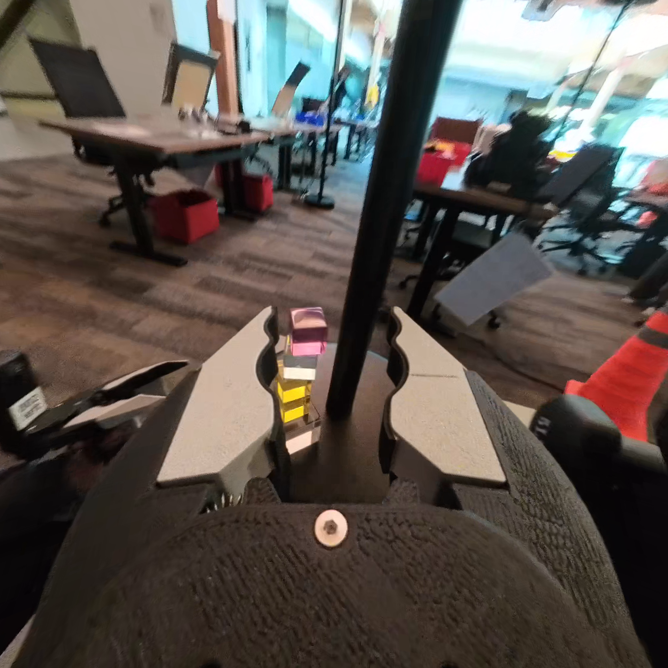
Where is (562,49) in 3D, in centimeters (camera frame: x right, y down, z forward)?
(375.3, -468.0, 460.5)

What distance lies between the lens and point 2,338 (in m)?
1.225

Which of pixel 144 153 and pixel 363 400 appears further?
pixel 144 153

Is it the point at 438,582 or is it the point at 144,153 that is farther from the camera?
the point at 144,153

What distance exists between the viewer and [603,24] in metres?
4.383

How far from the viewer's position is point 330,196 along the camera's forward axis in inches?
149.56

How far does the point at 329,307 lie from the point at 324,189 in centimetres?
301.6

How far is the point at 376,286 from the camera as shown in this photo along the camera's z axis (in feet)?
0.667

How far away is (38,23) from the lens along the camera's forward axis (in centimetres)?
404.4

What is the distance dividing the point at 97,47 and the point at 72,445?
23.864 feet

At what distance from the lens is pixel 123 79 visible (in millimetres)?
4826

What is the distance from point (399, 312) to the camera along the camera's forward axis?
0.126 metres

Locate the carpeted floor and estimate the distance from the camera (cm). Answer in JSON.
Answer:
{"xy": [144, 307], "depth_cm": 151.7}

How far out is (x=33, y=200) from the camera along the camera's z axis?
2.368 m

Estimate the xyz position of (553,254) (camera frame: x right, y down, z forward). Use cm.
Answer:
(245.3, -88.5, 313.4)

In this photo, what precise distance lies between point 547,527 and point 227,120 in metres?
3.165

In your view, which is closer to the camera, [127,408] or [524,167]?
[127,408]

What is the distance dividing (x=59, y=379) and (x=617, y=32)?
8.085 metres
